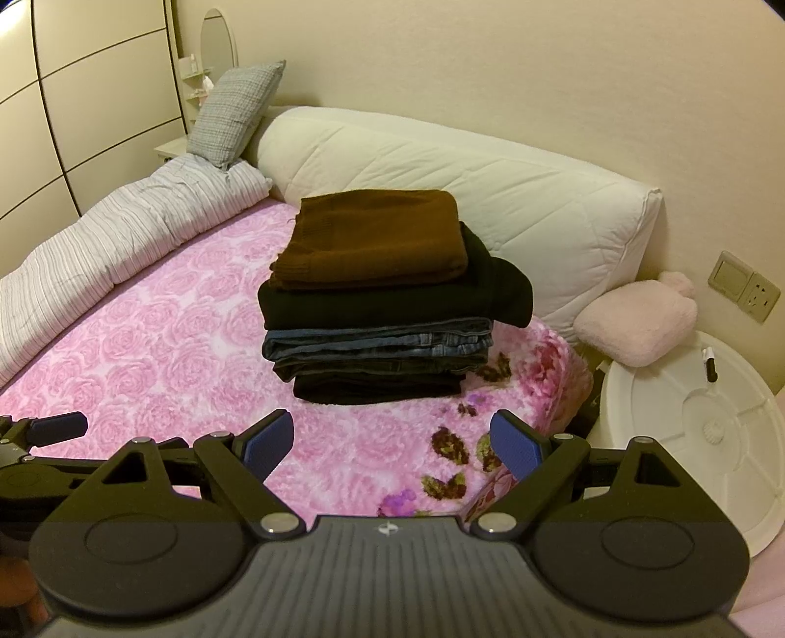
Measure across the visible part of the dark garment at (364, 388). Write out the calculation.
True size ≈ 25.1 cm
Endpoints: (293, 388), (460, 388)
Size in pixels = 460 - 293 = 167 px
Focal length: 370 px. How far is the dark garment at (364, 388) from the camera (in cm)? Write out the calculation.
Depth = focal length * true size / size in pixels = 370 * 25.1 / 167 = 55.6 cm
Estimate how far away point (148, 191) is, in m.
0.93
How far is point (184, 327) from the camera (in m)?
0.71
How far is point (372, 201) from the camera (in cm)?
56.2
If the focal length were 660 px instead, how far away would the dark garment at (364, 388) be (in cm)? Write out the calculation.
Depth = focal length * true size / size in pixels = 660 * 25.1 / 167 = 99.2 cm
